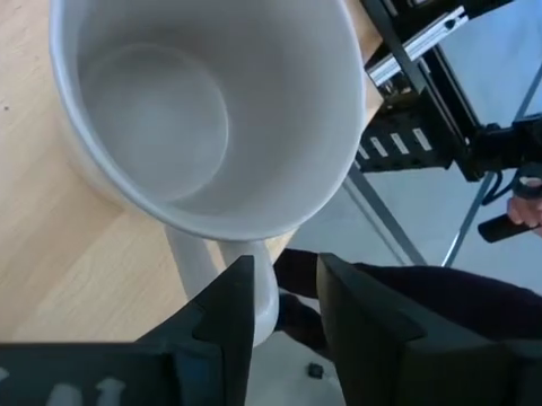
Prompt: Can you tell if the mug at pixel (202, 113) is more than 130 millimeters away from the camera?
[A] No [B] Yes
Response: [B]

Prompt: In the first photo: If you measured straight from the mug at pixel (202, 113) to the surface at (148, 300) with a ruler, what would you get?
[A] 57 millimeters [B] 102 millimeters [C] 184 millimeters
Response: [B]

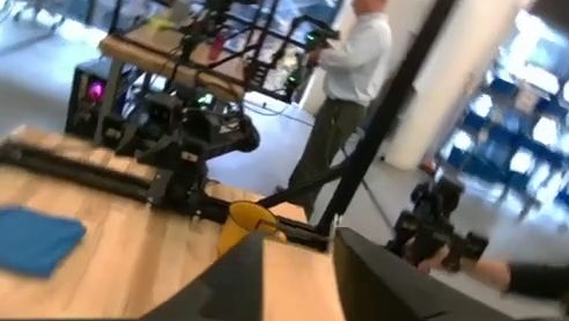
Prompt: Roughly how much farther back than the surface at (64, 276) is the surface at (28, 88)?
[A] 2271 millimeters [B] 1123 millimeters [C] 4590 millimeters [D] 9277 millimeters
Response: [A]

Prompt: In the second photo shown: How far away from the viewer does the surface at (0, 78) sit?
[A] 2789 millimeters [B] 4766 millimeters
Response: [A]

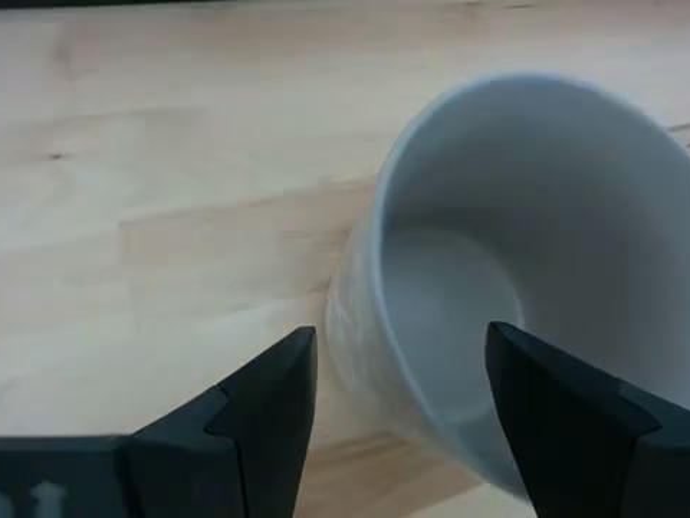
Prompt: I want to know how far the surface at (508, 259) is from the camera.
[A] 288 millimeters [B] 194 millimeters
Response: [B]

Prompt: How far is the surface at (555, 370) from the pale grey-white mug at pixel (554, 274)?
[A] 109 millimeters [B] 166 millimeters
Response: [A]

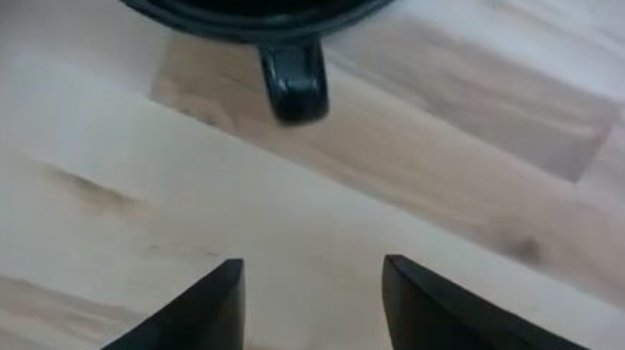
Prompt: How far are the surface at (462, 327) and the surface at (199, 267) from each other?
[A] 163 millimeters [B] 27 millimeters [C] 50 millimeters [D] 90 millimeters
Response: [A]

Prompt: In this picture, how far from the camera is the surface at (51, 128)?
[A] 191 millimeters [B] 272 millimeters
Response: [A]

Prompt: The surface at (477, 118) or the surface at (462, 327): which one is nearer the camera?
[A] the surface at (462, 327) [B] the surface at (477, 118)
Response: [A]

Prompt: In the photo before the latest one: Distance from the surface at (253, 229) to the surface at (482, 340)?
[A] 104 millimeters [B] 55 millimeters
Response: [A]

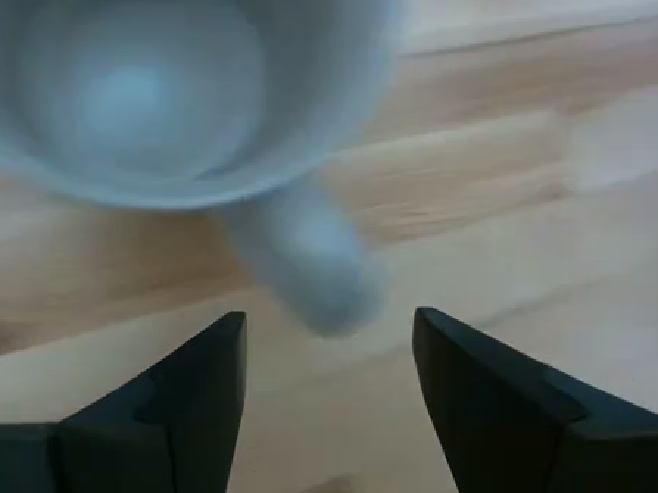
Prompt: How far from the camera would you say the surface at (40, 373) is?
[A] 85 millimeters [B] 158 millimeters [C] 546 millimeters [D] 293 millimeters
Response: [B]

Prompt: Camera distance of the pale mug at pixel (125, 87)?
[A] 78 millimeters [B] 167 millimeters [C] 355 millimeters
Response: [B]

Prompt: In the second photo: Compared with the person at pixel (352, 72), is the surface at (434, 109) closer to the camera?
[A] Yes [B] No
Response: [B]

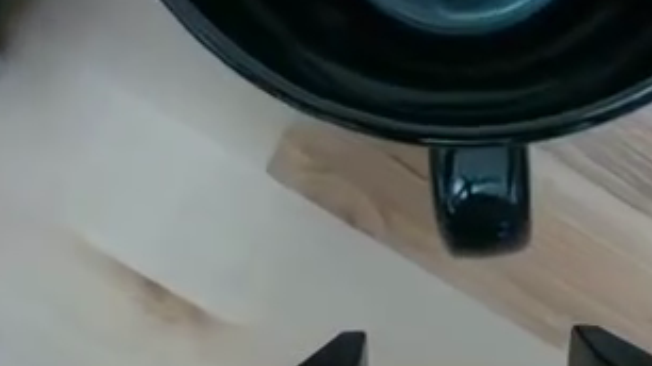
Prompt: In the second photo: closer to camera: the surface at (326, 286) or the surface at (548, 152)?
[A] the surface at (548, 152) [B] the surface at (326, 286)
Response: [B]

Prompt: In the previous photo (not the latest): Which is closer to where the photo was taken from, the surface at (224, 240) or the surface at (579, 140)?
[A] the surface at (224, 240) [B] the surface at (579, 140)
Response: [A]

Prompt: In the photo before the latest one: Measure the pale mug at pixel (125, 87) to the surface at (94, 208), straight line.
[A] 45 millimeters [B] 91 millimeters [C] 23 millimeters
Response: [A]

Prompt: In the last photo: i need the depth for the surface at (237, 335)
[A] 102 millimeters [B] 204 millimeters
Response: [B]

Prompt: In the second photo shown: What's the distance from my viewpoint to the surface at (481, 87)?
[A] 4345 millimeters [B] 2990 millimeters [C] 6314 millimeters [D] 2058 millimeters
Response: [A]

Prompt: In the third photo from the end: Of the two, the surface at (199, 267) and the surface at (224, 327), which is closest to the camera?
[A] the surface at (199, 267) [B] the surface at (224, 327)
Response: [B]

